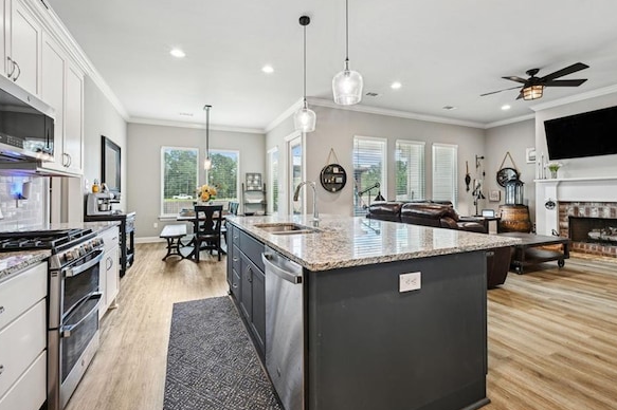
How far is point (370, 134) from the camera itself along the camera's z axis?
627 centimetres

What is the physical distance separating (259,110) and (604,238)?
6.82 m

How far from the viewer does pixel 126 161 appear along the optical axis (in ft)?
22.5

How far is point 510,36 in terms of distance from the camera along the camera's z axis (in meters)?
3.42

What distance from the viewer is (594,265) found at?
4707 mm

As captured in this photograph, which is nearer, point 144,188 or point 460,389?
point 460,389

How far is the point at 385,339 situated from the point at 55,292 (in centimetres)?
168

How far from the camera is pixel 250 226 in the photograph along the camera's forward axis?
247cm

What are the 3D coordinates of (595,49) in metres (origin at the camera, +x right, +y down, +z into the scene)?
(3.60, -1.96, 3.75)

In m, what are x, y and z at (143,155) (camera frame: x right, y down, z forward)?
(-3.90, -1.17, 7.04)

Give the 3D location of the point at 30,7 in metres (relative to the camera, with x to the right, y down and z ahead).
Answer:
(-2.10, -1.49, 2.23)

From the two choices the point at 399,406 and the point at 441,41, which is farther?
the point at 441,41

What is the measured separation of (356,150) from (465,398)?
5.03 m

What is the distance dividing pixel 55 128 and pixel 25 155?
0.87 m

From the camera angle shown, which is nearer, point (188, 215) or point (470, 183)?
point (188, 215)

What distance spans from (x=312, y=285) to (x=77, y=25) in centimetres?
376

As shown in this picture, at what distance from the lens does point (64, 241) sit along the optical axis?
5.63 ft

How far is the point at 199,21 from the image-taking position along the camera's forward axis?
9.95ft

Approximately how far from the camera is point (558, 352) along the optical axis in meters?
2.20

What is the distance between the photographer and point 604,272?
4331 millimetres

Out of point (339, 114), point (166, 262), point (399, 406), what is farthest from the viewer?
point (339, 114)

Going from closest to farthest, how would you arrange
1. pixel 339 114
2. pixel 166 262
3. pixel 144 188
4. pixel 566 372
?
pixel 566 372
pixel 166 262
pixel 339 114
pixel 144 188

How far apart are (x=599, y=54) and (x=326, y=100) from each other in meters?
3.89
